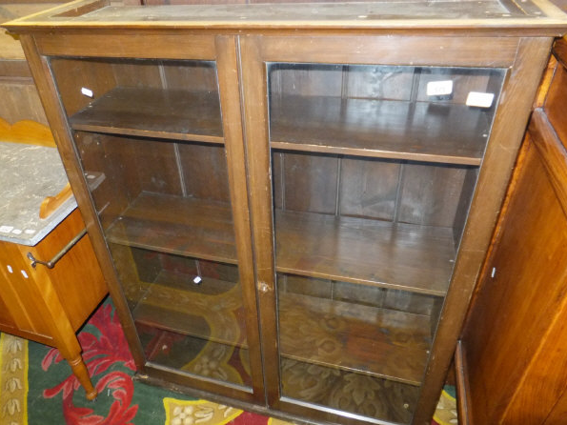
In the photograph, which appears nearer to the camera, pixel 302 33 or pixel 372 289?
pixel 302 33

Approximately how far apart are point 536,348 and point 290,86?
855 millimetres

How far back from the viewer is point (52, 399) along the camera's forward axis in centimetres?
170

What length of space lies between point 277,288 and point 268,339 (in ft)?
0.61

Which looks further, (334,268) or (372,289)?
(372,289)

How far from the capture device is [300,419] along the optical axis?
1.58 meters

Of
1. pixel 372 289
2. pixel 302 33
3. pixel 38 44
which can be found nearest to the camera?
pixel 302 33

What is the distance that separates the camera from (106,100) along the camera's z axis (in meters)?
1.21

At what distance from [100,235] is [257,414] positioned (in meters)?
0.90

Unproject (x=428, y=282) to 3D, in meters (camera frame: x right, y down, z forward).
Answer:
(0.39, 0.19, 1.17)

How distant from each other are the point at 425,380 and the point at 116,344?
1.31 metres

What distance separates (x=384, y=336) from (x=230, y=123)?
0.95m

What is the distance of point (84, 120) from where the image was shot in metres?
1.13

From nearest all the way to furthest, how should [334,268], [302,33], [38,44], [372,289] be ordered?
[302,33] < [38,44] < [334,268] < [372,289]

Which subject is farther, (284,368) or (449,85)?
(284,368)

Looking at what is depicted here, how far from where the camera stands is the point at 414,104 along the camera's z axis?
3.65 ft

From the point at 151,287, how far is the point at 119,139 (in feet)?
2.00

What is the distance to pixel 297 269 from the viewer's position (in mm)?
1226

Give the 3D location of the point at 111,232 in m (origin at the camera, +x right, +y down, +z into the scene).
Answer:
(-0.55, 0.06, 1.36)

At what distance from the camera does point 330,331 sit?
153cm

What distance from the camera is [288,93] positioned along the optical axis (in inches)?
46.4

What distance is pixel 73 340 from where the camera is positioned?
1557 millimetres

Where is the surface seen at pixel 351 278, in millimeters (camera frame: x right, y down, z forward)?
(190, 186, 1203)
